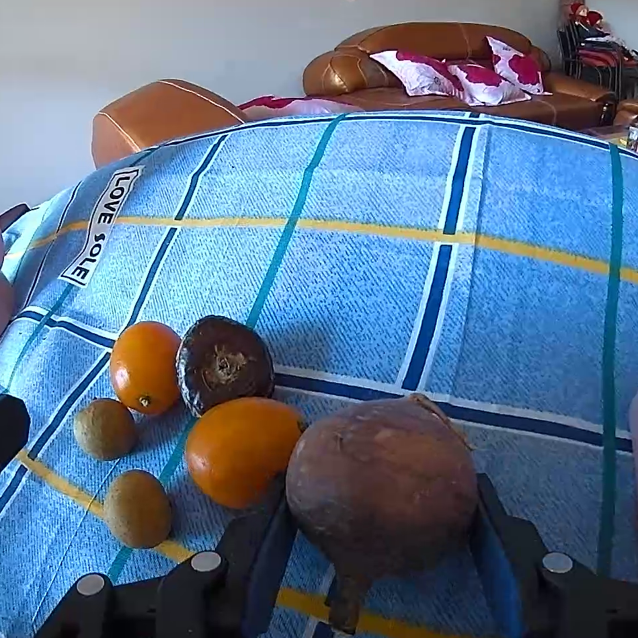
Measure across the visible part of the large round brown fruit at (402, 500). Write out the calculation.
True size ~ 4.3 cm
Endpoints: (306, 535), (475, 475)
Size in the image = sqrt((475 - 306)**2 + (535 - 475)**2) = 179 px
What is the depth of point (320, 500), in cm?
8.8
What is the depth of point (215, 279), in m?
0.188
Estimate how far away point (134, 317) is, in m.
0.192
